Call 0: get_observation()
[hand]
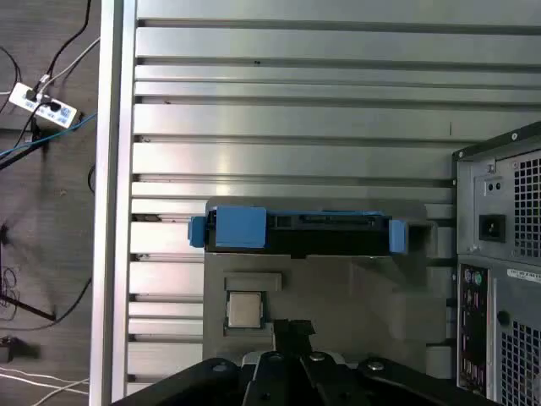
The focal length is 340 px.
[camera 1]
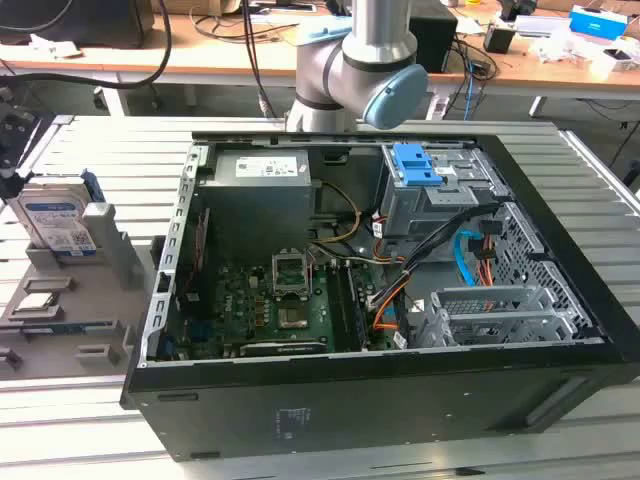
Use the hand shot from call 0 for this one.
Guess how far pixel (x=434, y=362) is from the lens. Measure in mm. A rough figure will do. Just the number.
331

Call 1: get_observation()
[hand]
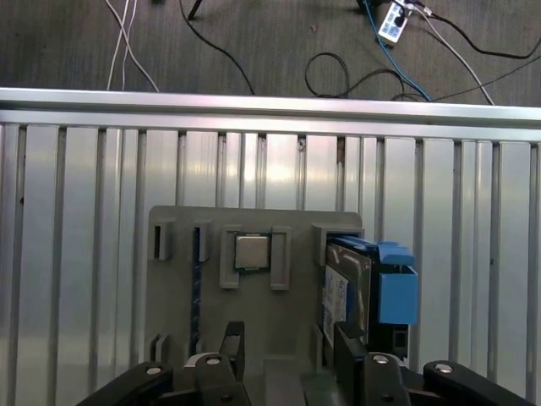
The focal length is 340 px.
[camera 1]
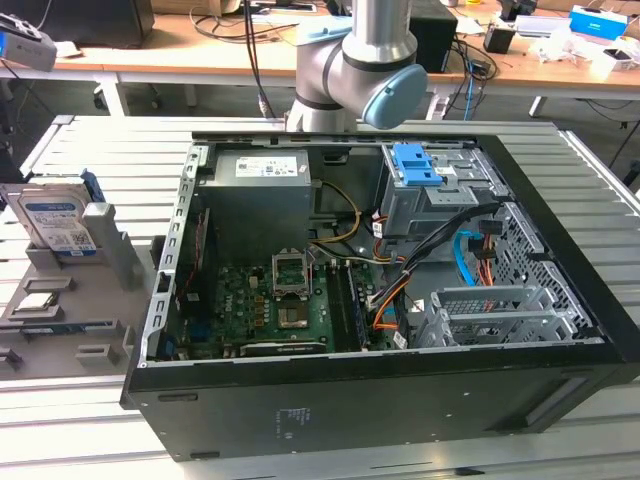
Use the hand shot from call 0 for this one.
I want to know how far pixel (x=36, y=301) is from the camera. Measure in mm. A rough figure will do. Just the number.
1162

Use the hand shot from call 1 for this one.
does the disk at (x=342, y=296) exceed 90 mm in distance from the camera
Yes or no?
Yes

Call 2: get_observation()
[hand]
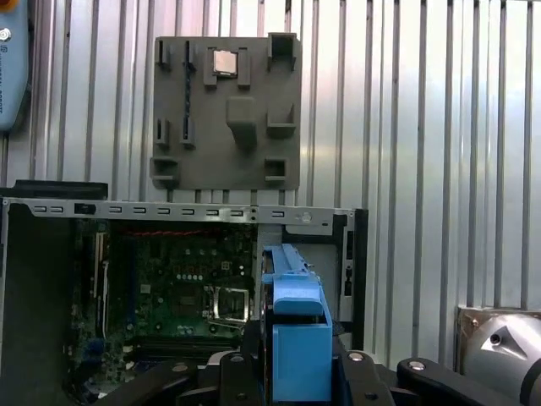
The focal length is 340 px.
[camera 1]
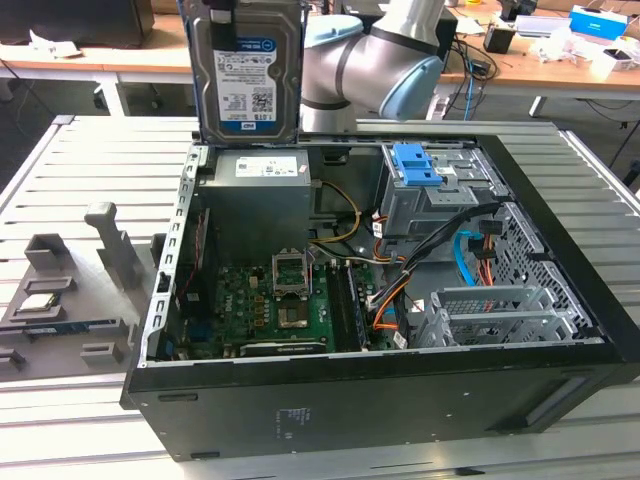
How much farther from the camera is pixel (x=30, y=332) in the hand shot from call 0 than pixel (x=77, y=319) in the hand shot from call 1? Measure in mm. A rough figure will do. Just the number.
831

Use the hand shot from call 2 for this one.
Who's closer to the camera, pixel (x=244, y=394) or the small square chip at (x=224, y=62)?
pixel (x=244, y=394)

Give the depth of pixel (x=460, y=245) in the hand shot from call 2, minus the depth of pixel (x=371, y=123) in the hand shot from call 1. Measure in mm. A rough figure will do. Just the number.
146

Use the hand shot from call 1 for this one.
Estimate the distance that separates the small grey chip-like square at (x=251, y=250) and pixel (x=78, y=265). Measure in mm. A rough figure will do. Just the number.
175

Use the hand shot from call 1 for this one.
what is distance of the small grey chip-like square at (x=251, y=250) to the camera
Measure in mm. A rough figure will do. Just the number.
316

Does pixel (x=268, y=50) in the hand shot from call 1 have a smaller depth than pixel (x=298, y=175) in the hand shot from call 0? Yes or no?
No

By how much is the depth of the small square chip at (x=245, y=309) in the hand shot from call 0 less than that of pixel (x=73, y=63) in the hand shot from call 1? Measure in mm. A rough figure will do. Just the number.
877

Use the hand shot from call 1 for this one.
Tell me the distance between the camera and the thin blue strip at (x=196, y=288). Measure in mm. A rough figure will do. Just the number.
310

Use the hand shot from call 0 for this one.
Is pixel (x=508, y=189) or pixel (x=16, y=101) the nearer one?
pixel (x=508, y=189)

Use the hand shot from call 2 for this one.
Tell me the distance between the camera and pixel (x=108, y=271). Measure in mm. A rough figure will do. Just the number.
388

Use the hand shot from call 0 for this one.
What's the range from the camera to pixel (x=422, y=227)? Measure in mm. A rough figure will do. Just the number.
302

